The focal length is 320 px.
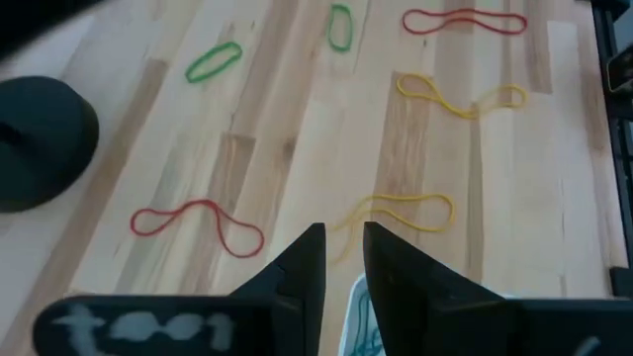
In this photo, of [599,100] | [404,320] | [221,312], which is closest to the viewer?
[221,312]

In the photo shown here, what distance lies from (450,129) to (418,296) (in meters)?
0.313

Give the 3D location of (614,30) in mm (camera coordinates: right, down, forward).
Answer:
(356, -182, 382)

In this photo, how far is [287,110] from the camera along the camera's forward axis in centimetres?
35.7

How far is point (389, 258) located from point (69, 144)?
1.206ft

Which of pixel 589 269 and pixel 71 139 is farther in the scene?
pixel 71 139

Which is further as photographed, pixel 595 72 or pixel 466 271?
pixel 595 72

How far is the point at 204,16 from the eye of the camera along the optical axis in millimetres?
414

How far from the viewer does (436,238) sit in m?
0.300

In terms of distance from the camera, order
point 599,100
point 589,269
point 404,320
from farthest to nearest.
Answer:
point 599,100, point 589,269, point 404,320

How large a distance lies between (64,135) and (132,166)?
70 millimetres

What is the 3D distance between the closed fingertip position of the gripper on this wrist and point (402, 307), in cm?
3.9

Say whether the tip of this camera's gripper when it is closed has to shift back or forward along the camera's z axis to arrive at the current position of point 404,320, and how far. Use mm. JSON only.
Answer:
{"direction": "back", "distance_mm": 38}

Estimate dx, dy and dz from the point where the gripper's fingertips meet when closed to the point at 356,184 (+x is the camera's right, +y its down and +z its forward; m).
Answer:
(0.028, -0.016, 0.213)

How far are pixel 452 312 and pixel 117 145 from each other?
15.28 inches

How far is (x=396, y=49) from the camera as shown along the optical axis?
0.383 m

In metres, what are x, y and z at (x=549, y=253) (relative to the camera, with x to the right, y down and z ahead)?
(0.212, 0.066, 0.291)

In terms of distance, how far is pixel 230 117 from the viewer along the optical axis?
0.357 metres

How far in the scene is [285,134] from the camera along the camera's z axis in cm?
34.6

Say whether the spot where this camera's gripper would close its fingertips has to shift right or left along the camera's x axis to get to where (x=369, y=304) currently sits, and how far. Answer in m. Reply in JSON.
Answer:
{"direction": "right", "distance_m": 0.034}

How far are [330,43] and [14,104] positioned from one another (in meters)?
0.355

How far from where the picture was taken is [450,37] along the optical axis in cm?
38.8

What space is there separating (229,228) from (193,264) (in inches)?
1.82

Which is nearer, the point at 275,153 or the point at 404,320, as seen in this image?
the point at 404,320

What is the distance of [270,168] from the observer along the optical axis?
0.333 metres

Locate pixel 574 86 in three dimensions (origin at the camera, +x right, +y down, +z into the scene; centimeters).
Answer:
(28.7, -10.6, 35.6)

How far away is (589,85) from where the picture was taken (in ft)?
1.165
